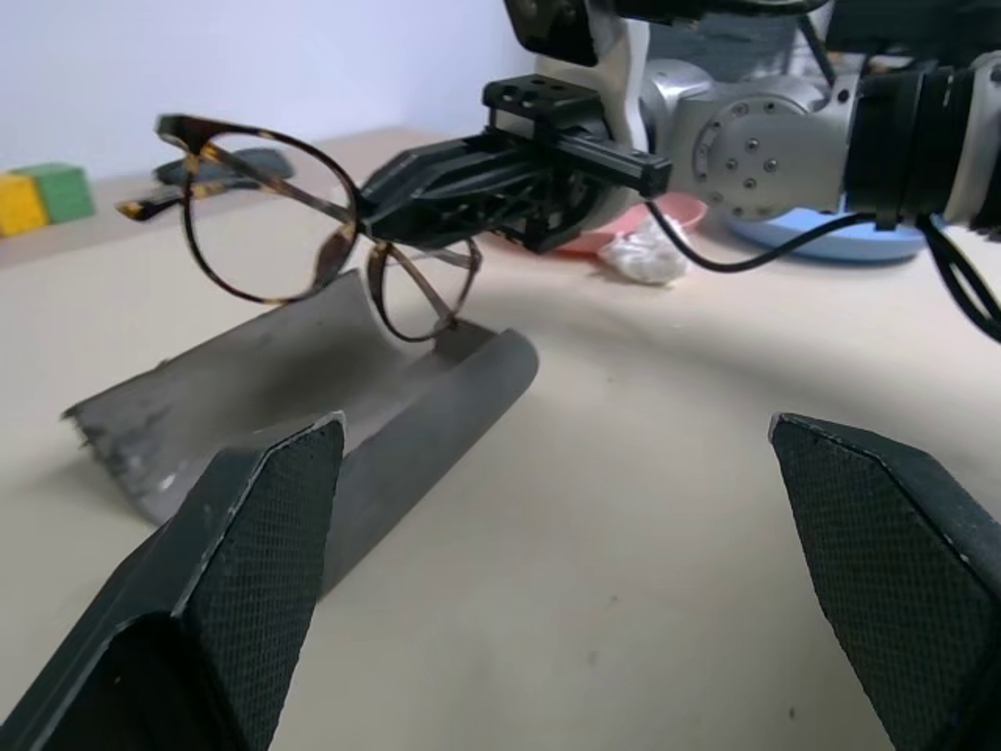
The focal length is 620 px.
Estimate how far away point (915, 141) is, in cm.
24.2
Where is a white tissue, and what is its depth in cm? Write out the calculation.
Location: (645, 257)
Endpoints: (624, 235), (664, 284)
Span in pixels = sqrt((664 - 624)^2 + (284 - 235)^2) = 63 px
True span: about 4.6 cm
Distance = focal length * true span / span in pixels = 620 * 4.6 / 63 = 45.3 cm
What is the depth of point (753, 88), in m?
0.268
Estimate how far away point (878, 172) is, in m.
0.252
